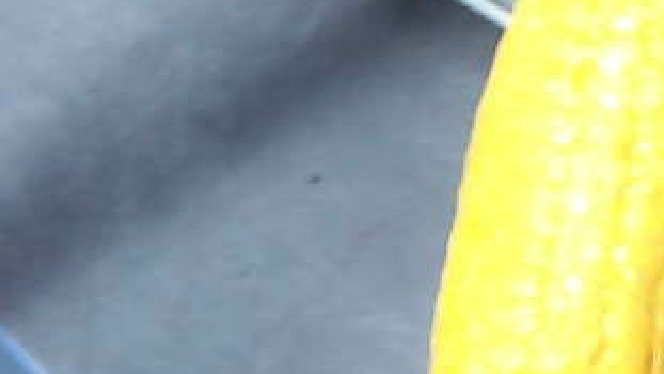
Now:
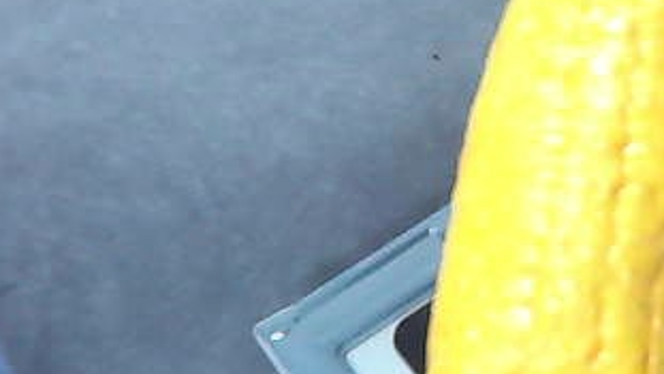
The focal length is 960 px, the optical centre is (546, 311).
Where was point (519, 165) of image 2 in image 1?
moved
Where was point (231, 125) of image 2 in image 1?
[85, 19]
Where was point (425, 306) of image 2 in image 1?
[300, 131]
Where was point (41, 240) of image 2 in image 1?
out of view
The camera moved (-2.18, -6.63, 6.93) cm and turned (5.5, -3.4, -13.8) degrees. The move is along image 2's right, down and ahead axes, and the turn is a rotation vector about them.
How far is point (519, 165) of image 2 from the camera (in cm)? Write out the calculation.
In image 1: it moved, so can't triangulate
Depth by eye ≈ 10.9 cm
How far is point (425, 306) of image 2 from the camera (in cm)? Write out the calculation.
In image 1: (300, 131)
Lens distortion: small
Corrected for the turn = (300, 131) rotated by (-5.5, 3.4, 13.8) degrees = (400, 181)
Disparity in y = 181 - 306 = -125 px
Pixels from centre = 181 - 311 = -130 px
Depth = (focal length * move down - pixels from centre * move ahead) / disparity = (960 * (-6.63) - (-130) * 6.93) / (-125) = (-6364.8 - (-900.9)) / (-125) = -5463.9 / (-125) = 43.7 cm
